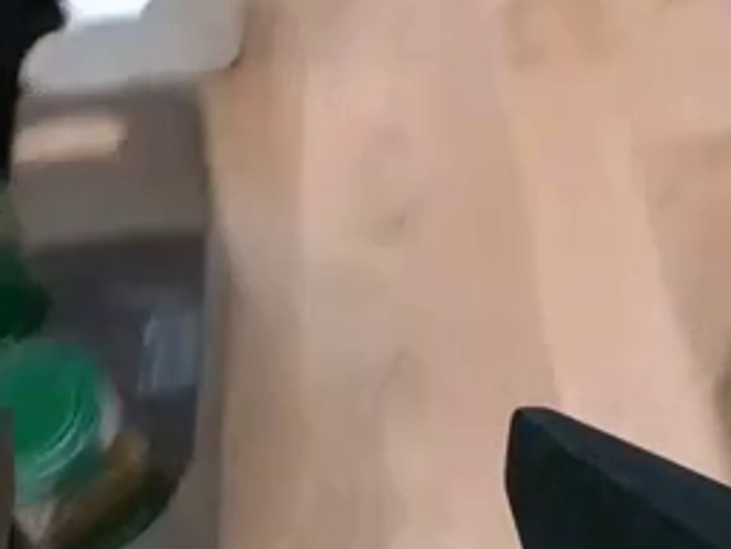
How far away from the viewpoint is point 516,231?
400mm

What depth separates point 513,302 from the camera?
1.243 feet

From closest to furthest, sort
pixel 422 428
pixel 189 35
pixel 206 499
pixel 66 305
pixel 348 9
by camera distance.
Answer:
pixel 206 499
pixel 422 428
pixel 66 305
pixel 189 35
pixel 348 9

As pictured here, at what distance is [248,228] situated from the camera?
1.361 ft

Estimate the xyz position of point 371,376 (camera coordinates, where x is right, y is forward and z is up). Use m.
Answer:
(0.001, 0.363, -0.040)

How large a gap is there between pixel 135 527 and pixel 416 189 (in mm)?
219

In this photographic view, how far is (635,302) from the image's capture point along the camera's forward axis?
37.4cm

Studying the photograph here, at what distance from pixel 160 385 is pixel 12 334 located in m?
0.10

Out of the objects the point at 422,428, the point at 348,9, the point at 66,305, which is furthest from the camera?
the point at 348,9

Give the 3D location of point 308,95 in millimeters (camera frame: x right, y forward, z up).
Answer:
(-30, 463, 89)

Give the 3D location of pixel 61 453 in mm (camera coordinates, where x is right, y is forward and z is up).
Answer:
(-78, 227, -46)

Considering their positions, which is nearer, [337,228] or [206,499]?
[206,499]

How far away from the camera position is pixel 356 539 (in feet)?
1.06

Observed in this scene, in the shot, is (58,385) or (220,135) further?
(220,135)

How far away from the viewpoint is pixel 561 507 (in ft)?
0.32

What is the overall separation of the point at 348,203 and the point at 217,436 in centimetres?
12.9

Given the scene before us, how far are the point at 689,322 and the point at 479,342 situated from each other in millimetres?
75

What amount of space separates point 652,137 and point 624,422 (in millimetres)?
139

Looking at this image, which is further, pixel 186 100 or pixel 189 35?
pixel 189 35

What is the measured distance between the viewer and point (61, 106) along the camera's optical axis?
359 millimetres

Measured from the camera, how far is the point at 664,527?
0.08m

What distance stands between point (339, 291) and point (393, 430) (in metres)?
0.07

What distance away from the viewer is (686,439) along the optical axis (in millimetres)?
339
